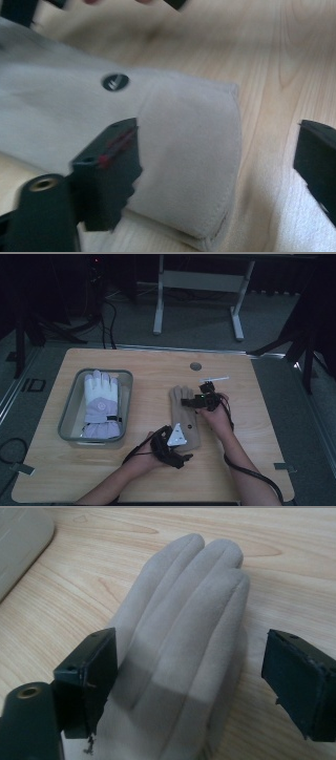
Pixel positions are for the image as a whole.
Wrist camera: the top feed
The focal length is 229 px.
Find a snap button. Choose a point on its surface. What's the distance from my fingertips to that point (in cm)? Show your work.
Where the fingertips would meet: pixel (215, 141), depth ≈ 11.4 cm
Snap button: pixel (116, 81), depth ≈ 10.7 cm
Forward = object depth − fingertip depth = 10.7 − 11.4 = -0.7 cm
Right of the fingertips ≈ -4.8 cm
Down from the fingertips ≈ -2.9 cm
Straight-line distance = √(forward² + right² + down²) = √((-0.7)² + (-4.8)² + (-2.9)²) = 5.7 cm
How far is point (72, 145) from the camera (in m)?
0.104
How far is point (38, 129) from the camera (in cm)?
10.8
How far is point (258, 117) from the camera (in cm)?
14.8
